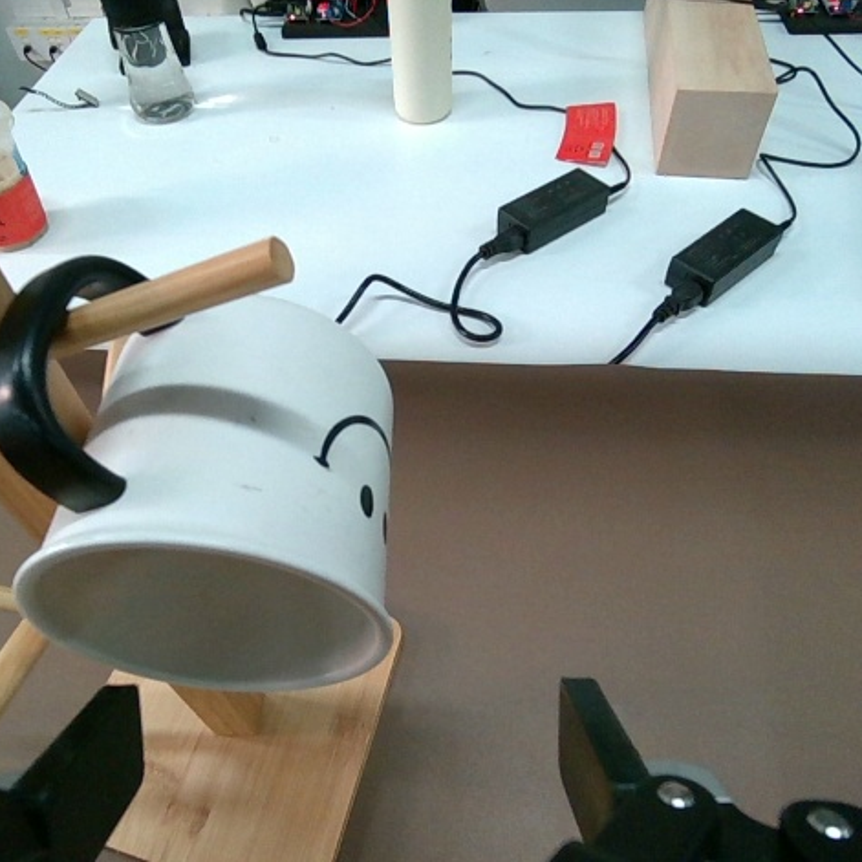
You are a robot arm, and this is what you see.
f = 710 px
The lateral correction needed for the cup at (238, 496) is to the left.
